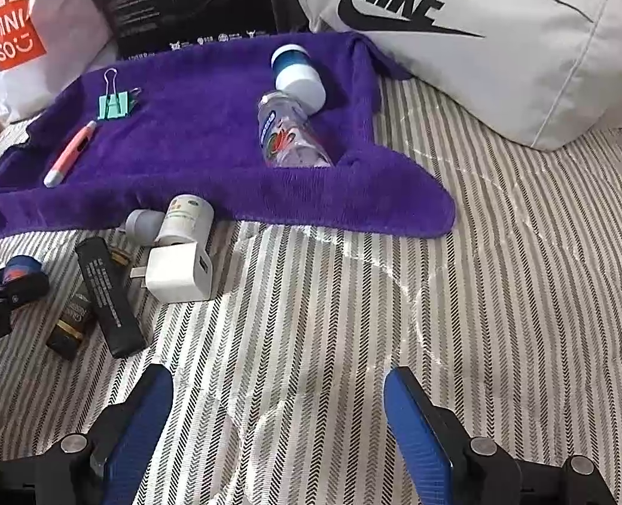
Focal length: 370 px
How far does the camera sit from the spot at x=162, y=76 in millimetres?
339
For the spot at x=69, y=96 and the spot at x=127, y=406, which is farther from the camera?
spot at x=69, y=96
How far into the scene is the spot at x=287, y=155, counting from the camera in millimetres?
208
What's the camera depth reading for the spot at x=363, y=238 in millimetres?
208
